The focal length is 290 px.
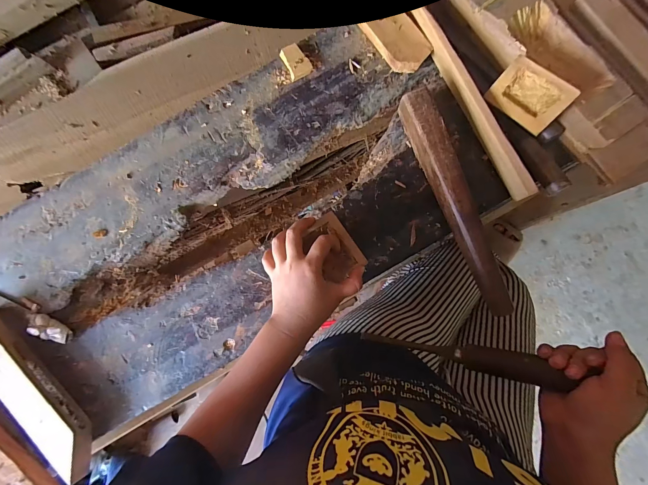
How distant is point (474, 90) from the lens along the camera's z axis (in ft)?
1.341

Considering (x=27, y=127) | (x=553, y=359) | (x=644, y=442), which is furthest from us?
(x=644, y=442)

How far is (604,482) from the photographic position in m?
0.274

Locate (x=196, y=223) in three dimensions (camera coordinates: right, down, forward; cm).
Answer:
(-39.4, -5.7, 89.8)

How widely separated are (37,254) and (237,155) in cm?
36.0

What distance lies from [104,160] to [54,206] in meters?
0.111

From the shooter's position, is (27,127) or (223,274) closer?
(223,274)

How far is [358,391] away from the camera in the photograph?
0.353 meters

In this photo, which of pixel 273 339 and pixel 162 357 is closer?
pixel 273 339

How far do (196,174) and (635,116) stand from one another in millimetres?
625

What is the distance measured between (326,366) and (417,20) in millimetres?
522

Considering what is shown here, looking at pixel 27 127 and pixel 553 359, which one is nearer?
pixel 553 359

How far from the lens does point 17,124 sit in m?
0.708

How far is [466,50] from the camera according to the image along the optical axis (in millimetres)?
468

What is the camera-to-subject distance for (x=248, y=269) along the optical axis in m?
0.450

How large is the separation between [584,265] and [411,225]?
3.532ft

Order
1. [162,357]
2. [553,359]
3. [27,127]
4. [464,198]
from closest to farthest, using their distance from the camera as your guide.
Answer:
[553,359] < [464,198] < [162,357] < [27,127]

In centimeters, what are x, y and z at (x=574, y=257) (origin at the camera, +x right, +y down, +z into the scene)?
(94.0, 5.7, 109.6)

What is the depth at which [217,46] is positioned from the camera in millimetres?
767

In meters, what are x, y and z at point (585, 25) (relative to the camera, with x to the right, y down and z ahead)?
(0.387, -0.320, 0.431)

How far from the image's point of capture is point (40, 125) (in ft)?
2.362

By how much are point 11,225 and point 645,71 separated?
0.993 m

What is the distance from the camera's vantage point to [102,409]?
17.37 inches
